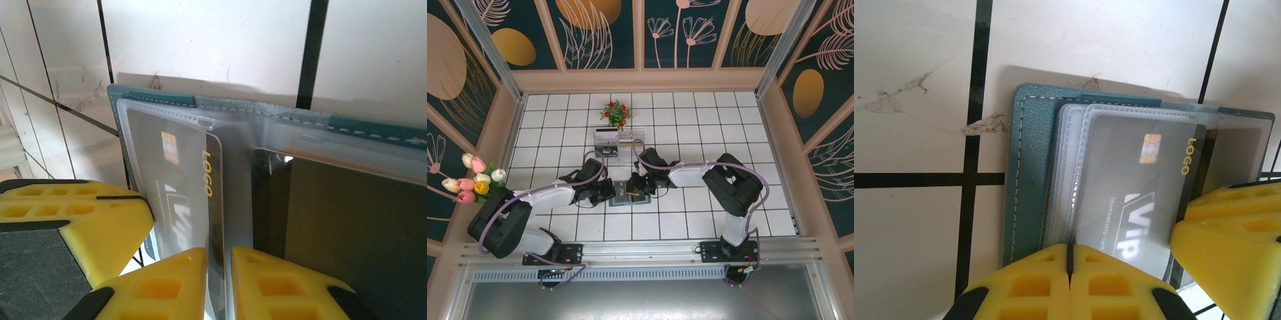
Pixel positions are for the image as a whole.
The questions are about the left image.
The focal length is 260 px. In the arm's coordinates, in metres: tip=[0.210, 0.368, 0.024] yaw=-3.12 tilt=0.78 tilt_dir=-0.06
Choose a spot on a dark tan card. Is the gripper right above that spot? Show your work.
Dark tan card: pixel (353, 226)
Where the gripper would land: (222, 257)
Error right in the picture ≈ 0.039 m
Error up in the picture ≈ 0.031 m
Picture right, in the arm's axes = (cos(yaw), sin(yaw)) = (cos(-3.12), sin(-3.12)) = (-1.000, -0.022)
Picture up, in the arm's axes = (-sin(yaw), cos(yaw)) = (0.022, -1.000)
Move = error right × picture right + error up × picture up = 0.039 × (-1.000, -0.022) + 0.031 × (0.022, -1.000) = (-0.038, -0.032) m
New position = tip + move = (0.210, 0.368) + (-0.038, -0.032) = (0.172, 0.336) m
Distance to move = √((-0.038)² + (-0.032)²) = 0.050 m
Lined up (within 0.02 m)? 0.050 ≥ 0.02, so no
